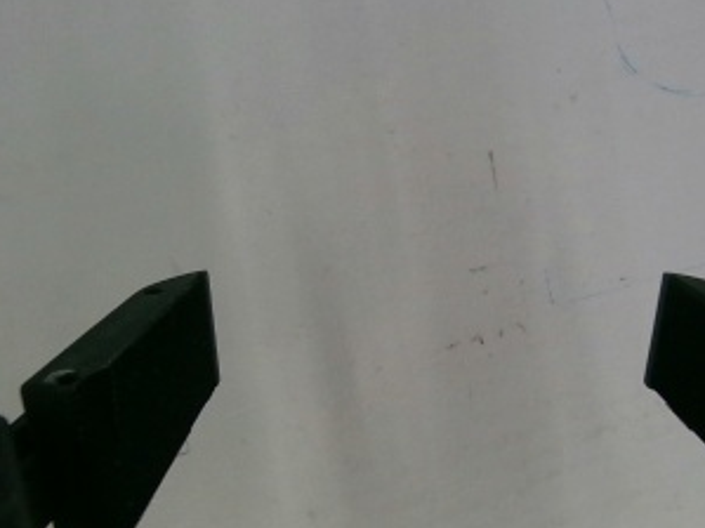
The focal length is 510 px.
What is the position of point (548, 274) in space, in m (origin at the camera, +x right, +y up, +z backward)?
(0.078, -0.004, -0.200)

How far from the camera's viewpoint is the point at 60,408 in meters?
0.06

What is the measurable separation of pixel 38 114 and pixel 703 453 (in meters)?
0.29

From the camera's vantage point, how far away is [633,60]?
203mm

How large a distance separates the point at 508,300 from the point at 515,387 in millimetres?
35

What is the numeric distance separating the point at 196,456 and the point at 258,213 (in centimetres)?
9.1

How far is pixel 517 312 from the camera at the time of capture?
0.20 metres

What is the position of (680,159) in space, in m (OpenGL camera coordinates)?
(0.137, 0.044, -0.205)

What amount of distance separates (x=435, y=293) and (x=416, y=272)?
1.1 cm

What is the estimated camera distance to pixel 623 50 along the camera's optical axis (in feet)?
0.67

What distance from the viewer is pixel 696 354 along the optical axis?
8.3 centimetres

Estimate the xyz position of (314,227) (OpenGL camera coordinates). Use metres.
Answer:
(-0.014, 0.014, -0.192)

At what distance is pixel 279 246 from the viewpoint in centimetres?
19.1

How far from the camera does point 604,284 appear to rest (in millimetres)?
203

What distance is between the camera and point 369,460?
195mm

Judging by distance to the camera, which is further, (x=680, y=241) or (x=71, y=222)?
(x=680, y=241)

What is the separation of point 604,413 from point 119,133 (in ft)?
0.71

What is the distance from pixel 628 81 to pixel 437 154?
8.7cm

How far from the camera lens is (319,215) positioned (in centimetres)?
19.3
